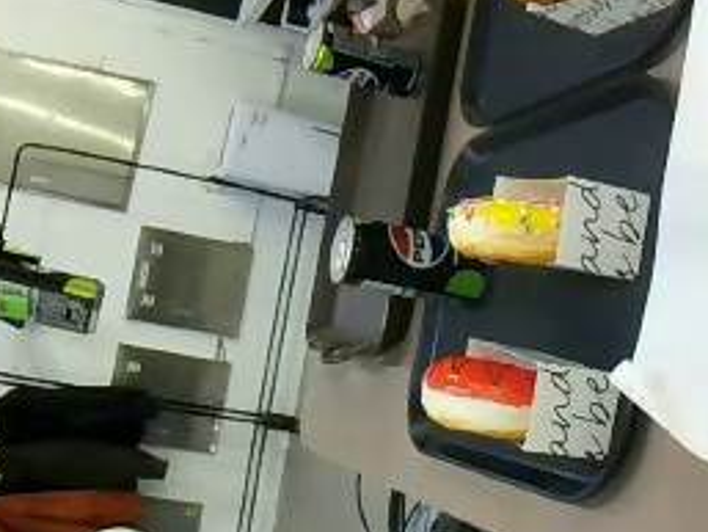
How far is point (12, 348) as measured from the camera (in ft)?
13.640

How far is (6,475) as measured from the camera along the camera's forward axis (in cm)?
381.1

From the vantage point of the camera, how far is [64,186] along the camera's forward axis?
4.285 m

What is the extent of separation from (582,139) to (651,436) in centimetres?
22.9

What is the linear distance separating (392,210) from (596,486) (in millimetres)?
499

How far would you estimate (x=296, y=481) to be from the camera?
4.183 meters

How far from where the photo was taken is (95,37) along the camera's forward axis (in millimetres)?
4385

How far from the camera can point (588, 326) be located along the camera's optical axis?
23.94 inches

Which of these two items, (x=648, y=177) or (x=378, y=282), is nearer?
(x=648, y=177)

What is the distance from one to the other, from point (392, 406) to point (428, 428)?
105mm

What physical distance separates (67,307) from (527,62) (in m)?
0.462

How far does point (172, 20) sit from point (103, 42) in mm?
335

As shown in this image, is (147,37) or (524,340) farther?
(147,37)

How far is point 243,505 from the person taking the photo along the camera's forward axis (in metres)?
4.233

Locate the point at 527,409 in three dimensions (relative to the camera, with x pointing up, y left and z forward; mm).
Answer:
(-80, -97, 550)

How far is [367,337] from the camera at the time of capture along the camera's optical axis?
3.240 ft

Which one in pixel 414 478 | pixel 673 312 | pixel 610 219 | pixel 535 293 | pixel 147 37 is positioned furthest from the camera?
pixel 147 37

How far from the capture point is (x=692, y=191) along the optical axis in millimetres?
461

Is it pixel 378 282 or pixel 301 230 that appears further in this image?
pixel 301 230

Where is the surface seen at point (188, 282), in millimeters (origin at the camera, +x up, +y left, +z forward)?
(-67, 733, 4387)

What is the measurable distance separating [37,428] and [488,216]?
372.1cm

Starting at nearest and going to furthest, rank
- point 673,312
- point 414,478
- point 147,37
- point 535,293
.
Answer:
1. point 673,312
2. point 535,293
3. point 414,478
4. point 147,37

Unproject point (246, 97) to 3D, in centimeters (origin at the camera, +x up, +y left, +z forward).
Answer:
(77.8, 49.7, 455.3)
